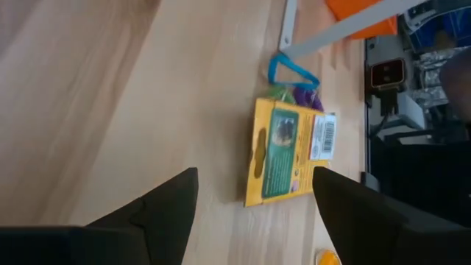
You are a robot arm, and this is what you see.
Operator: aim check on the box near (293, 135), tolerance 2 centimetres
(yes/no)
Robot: no
